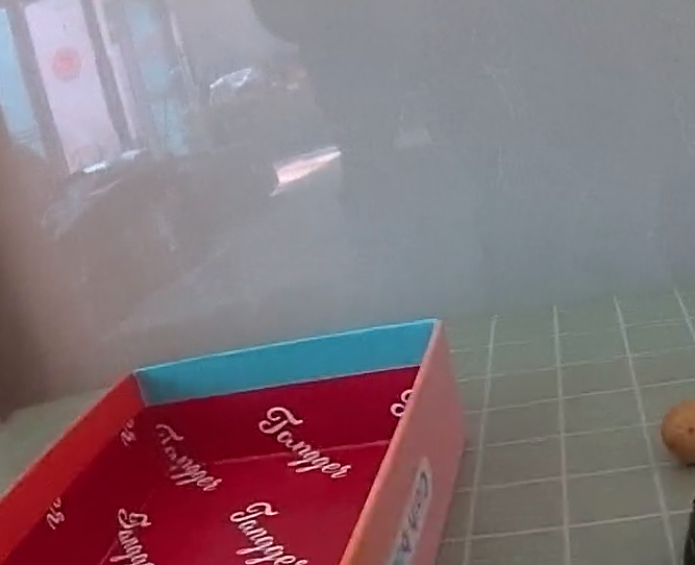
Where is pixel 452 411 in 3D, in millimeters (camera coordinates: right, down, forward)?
(46, 56, 335)

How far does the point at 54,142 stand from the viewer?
0.589 meters

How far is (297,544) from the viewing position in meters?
0.312

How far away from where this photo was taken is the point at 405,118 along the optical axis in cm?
52.2

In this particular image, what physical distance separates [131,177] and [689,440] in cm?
45.0

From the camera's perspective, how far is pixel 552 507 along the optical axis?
290 mm

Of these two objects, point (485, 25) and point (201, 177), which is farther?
point (201, 177)

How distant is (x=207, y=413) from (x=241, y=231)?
0.677ft

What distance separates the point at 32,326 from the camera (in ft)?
2.117

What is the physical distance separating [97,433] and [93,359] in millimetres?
290

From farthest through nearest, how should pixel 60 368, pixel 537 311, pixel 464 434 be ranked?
pixel 60 368 > pixel 537 311 > pixel 464 434

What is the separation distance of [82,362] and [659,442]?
49.2 centimetres

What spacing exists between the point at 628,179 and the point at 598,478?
0.862ft

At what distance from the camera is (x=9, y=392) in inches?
26.41

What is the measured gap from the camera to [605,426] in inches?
13.15

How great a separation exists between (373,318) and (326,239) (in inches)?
2.66

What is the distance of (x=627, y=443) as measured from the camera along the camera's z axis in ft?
1.037

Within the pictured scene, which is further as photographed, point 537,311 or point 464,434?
point 537,311

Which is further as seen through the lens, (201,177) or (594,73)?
(201,177)

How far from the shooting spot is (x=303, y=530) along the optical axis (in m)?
0.320

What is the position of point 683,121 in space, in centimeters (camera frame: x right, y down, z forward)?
(21.4, -11.4, 47.4)

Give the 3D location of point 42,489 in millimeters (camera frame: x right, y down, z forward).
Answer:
(-140, 86, 324)

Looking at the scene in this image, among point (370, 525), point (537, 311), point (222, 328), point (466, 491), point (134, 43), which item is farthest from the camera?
point (222, 328)
